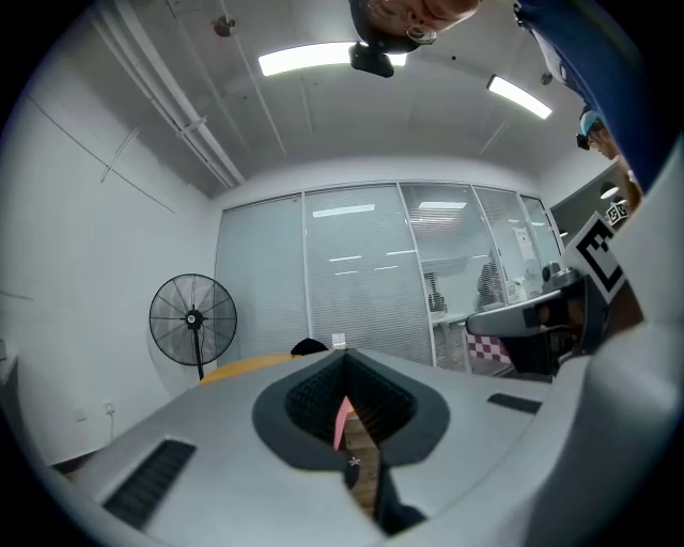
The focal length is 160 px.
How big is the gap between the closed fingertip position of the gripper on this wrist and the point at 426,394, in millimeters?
64

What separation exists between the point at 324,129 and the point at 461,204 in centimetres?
185.3

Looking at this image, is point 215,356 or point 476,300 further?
point 476,300

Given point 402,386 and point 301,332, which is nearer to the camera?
point 402,386

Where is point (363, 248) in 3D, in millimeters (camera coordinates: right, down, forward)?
(200, -250, 1420)

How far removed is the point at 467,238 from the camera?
1413mm

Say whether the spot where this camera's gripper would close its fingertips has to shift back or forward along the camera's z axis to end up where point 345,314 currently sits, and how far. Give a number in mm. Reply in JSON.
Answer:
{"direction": "forward", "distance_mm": 1228}

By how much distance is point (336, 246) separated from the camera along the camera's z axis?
1.43 m

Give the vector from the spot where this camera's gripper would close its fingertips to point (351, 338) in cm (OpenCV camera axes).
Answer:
(7.3, 46.8, 119.5)

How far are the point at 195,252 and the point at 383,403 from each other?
1934 mm

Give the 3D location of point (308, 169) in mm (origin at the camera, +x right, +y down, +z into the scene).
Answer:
(-359, -1162, 1543)

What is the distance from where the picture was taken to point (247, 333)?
1.33m

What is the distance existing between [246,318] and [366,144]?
7.503ft

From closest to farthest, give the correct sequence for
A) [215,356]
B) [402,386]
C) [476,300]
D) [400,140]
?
[402,386]
[215,356]
[476,300]
[400,140]

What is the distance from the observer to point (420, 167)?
1.52 m

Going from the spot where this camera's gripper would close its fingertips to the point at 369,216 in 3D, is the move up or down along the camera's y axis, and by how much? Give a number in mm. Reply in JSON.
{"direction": "up", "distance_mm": 623}

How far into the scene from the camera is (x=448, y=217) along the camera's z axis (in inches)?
57.02

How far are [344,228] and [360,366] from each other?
4.769 ft

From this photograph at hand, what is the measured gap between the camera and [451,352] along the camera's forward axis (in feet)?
4.10

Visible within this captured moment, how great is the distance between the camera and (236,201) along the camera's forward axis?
1515 millimetres

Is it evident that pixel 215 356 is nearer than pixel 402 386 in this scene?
No

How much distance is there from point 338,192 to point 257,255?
1013 mm

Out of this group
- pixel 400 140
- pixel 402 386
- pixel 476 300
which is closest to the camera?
pixel 402 386

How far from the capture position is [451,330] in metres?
1.29

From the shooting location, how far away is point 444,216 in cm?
145.1

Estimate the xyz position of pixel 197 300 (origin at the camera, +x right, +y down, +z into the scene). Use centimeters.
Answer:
(-119.1, 20.2, 106.5)

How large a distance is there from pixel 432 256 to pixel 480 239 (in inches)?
26.88
